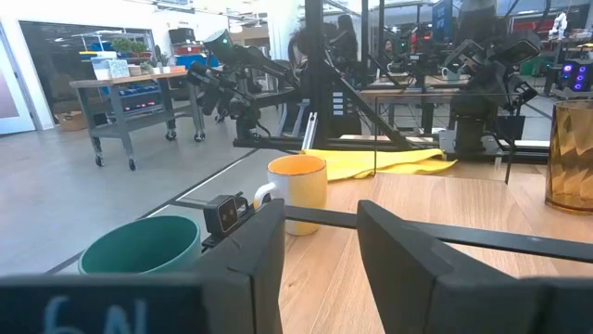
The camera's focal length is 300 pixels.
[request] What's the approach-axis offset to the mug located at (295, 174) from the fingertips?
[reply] 28.1 cm
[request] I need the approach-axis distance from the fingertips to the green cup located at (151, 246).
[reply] 13.5 cm
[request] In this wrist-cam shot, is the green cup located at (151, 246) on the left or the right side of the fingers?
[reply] left
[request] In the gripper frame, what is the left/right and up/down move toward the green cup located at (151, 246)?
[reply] left 14.4 cm / down 10.8 cm
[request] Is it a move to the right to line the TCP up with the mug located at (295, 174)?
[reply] no
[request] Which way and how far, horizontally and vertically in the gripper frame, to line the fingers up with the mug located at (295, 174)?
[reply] left 1.4 cm / down 9.6 cm
